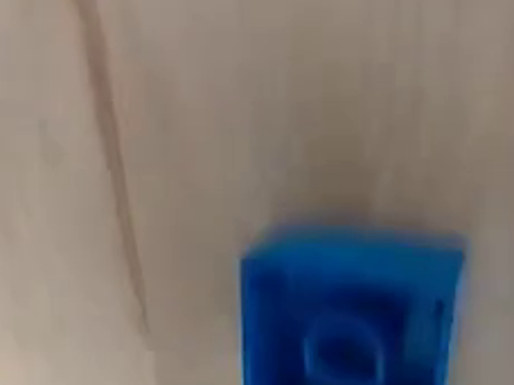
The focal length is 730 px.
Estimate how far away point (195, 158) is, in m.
0.125
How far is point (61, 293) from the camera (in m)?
0.146
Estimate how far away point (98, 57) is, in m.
0.123
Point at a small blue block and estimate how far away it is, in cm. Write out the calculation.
Location: (350, 291)
Endpoints: (245, 329), (448, 355)
Size in pixels = √((448 − 245)² + (355 − 329)²) = 205 px
Actual size ≈ 3.2 cm
Depth = focal length × actual size / size in pixels = 730 × 3.2 / 205 = 11.4 cm
